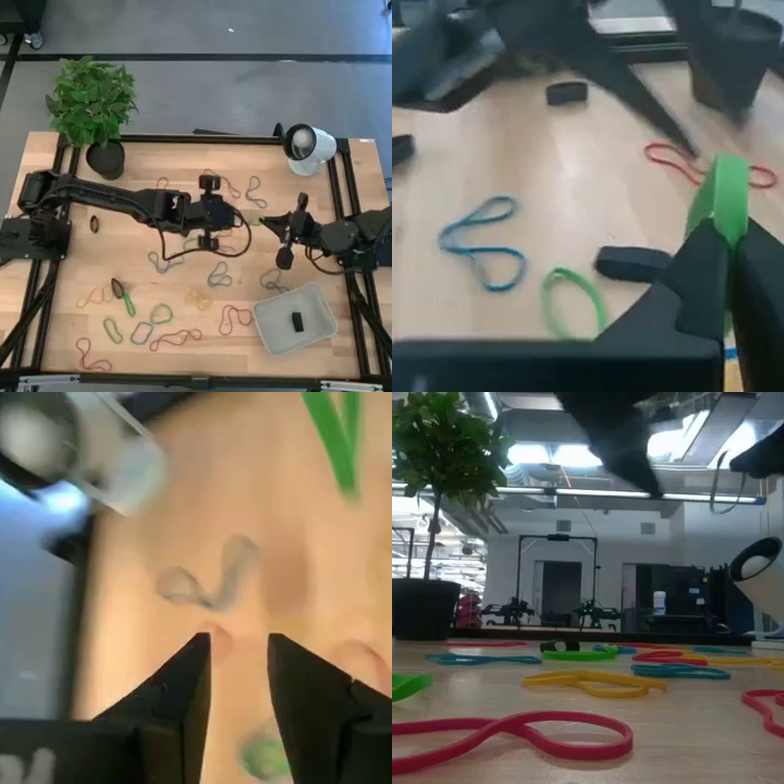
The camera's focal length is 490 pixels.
Between the spot at pixel column 741, row 278 and the spot at pixel column 762, row 142, the one more in the foreground is the spot at pixel column 741, row 278.
In camera coordinates, the spot at pixel column 724, row 98 has a depth of 58 centimeters.
Out of the spot at pixel column 670, row 116 and the spot at pixel column 409, row 116, the one further from the camera is the spot at pixel column 409, row 116.
Comparing the spot at pixel column 748, row 88 and the spot at pixel column 412, row 65, the smaller distance from the camera belongs to the spot at pixel column 412, row 65.
